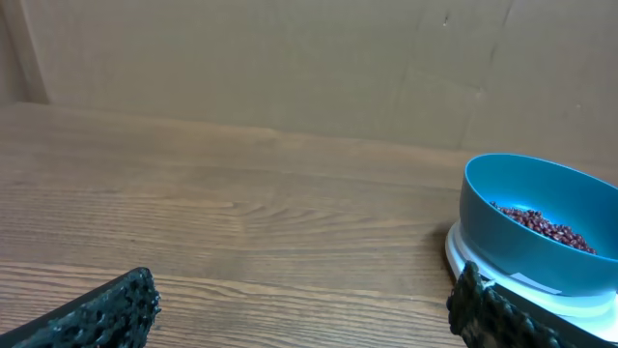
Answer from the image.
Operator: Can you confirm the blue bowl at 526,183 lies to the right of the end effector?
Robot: Yes.
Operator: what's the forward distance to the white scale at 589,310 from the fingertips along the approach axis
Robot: Roughly 11.8 centimeters.
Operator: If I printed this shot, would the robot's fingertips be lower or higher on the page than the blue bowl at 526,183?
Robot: Lower.
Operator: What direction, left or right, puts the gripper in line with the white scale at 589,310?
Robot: Right.
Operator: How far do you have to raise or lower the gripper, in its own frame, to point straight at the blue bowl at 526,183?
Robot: Down: 9.7 centimeters.
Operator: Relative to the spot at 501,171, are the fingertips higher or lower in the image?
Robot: Lower.
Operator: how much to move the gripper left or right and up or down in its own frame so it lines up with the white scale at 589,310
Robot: Right: 23.9 centimeters / down: 14.9 centimeters.
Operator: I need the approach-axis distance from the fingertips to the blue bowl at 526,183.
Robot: Roughly 25.2 centimeters.
